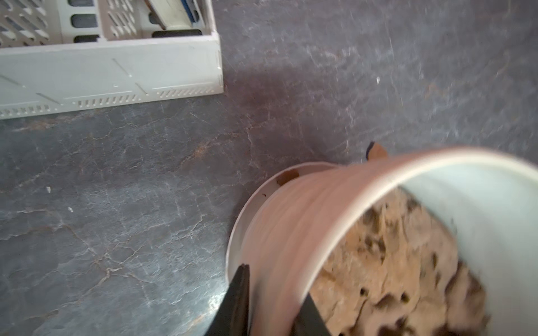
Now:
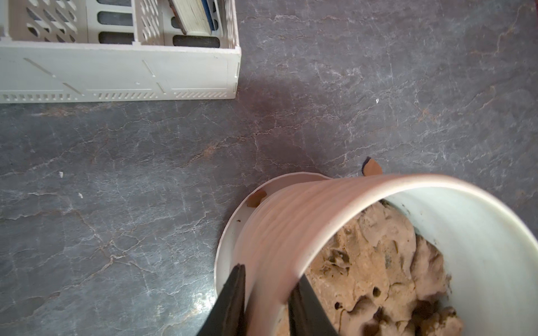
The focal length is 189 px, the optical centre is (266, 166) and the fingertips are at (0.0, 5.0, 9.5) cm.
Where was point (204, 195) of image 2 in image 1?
[199, 198]
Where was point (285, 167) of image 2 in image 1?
[282, 160]
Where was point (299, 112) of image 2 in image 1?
[293, 101]
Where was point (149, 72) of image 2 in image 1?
[124, 71]
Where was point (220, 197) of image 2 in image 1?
[216, 198]
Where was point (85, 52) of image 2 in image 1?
[46, 55]
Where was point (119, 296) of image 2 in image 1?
[119, 310]
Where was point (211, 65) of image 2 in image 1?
[189, 57]
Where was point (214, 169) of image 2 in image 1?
[207, 170]
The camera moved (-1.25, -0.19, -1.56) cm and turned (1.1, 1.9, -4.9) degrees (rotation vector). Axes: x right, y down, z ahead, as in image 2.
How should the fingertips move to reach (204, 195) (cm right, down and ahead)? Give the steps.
Match in image 1: (199, 198)
Lens distortion: small
With the camera's turn undone = (199, 198) rotated by (-1.1, -1.9, 4.9) degrees = (189, 196)
Disparity in x = 189 − 204 = -15 px
Pixels from centre = 189 − 266 = -77 px
Depth = (focal length × move right − pixels from centre × move ahead) ÷ disparity = (189 × (-1.25) − (-77) × (-1.56)) ÷ (-15) = (-236.25 − 120.12) ÷ (-15) = -356.37 ÷ (-15) = 23.8 cm
Right of the camera ≈ -7.8 cm
Down from the camera ≈ 3.4 cm
From the fingertips = (right, down, depth) − fingertips = (-7.8, 3.4, 23.8) − (0.0, 5.0, 9.5) = (-7.8, -1.6, 14.3) cm
Between the fingers? no
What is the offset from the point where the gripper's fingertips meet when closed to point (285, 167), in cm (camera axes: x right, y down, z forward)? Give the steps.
Match in image 1: (282, 160)
Lens distortion: small
With the camera's turn undone = (282, 160) rotated by (-1.1, -1.9, 4.9) degrees = (276, 165)
Disparity in x = 276 − 285 = -9 px, too small to triangulate
Depth by eye ≈ 26.2 cm
Right of the camera ≈ 2.5 cm
Down from the camera ≈ 0.0 cm
From the fingertips = (right, down, depth) − fingertips = (2.5, 0.0, 26.2) − (0.0, 5.0, 9.5) = (2.5, -5.0, 16.7) cm
Between the fingers? no
